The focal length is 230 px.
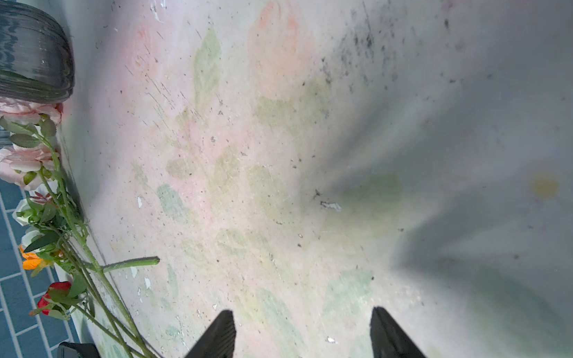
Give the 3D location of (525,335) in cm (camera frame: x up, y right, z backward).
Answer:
(-5.6, 9.2, -8.4)

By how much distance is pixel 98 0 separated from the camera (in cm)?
24.2

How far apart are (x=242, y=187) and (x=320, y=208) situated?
6.0 centimetres

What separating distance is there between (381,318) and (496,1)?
11.0 centimetres

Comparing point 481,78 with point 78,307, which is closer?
point 481,78

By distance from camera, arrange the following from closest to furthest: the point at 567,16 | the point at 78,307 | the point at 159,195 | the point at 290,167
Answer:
the point at 567,16, the point at 290,167, the point at 159,195, the point at 78,307

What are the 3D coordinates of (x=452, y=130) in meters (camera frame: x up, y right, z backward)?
(0.018, 0.065, -0.090)

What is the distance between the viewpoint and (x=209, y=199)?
0.188m

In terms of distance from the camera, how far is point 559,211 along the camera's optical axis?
75 millimetres

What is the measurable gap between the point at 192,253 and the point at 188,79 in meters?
0.138

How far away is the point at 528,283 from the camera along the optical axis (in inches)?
3.24

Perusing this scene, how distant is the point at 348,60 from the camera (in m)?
0.109

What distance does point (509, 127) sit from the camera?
0.262ft

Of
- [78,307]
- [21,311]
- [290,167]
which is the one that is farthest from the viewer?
[21,311]

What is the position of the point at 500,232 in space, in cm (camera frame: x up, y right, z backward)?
(-1.9, 8.1, -8.5)

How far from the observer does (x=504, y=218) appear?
84 mm

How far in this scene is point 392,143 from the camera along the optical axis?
103 mm

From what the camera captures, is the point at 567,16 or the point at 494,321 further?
the point at 494,321

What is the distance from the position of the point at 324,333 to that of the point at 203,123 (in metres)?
0.157

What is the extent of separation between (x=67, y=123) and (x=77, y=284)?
28.2cm

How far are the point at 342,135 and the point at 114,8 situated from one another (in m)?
0.251

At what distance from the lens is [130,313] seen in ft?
1.092
